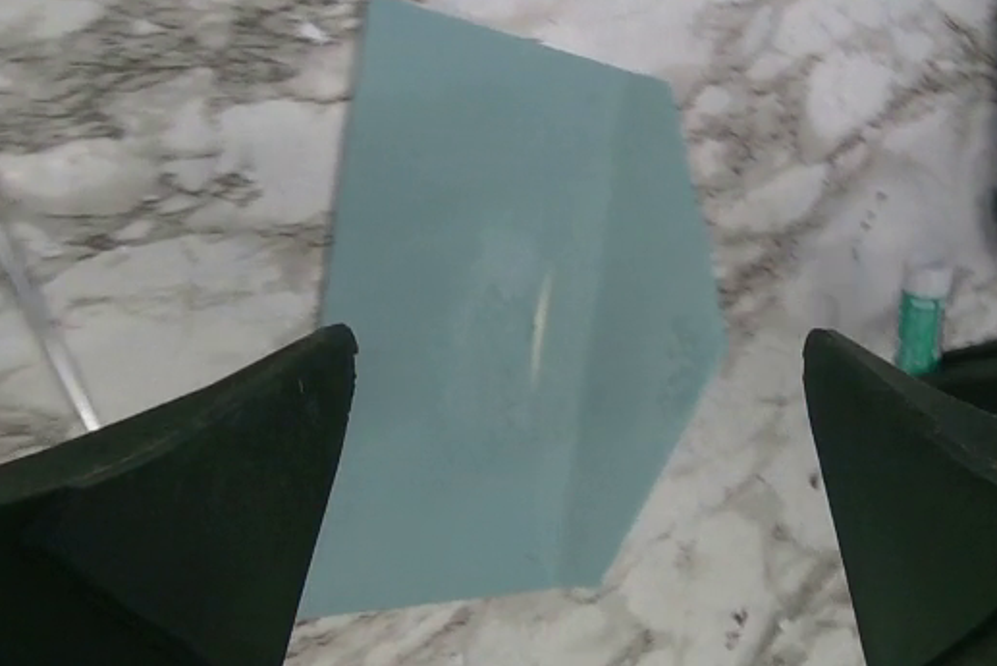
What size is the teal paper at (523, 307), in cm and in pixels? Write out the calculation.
Actual size ≈ 22.2 cm
Edges: (503, 594), (542, 47)
Apparent size = √((542 - 503)² + (594 - 47)²) = 548 px
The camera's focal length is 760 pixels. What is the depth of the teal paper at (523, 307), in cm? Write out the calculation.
Depth = focal length · actual size / apparent size = 760 · 22.2 / 548 = 30.8 cm
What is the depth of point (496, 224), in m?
0.30
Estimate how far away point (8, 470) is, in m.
0.08
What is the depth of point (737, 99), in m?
0.36
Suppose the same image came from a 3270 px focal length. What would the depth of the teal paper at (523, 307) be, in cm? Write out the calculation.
Depth = focal length · actual size / apparent size = 3270 · 22.2 / 548 = 132.5 cm
